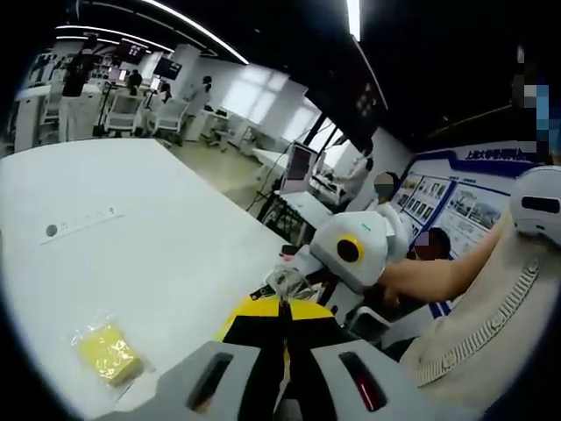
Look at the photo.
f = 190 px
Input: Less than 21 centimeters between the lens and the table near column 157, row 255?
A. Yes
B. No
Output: B
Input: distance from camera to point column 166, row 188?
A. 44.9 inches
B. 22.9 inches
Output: B
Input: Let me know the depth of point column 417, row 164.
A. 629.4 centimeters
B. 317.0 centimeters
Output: B
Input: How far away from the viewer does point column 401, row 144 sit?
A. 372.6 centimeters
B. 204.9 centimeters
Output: A
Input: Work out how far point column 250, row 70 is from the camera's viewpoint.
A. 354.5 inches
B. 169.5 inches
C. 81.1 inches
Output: B
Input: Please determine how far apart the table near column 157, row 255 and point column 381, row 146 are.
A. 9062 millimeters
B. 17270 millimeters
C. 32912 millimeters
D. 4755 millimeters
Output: D
